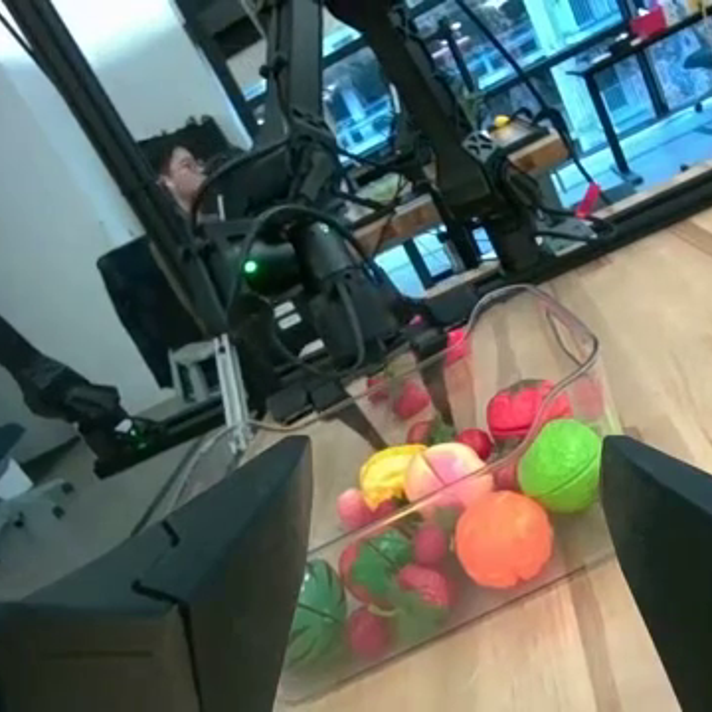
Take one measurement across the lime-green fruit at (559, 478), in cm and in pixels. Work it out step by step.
Actual size ≈ 4.4 cm
Endpoints: (559, 420), (559, 511)
Size in pixels = 511 - 420 = 91 px
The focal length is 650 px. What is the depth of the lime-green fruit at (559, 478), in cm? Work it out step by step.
Depth = focal length · actual size / size in pixels = 650 · 4.4 / 91 = 31.4 cm
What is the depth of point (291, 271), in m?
0.49
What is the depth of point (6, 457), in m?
4.26
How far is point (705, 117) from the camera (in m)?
3.53
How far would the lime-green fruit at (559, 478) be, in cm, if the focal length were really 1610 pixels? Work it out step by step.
Depth = focal length · actual size / size in pixels = 1610 · 4.4 / 91 = 77.8 cm
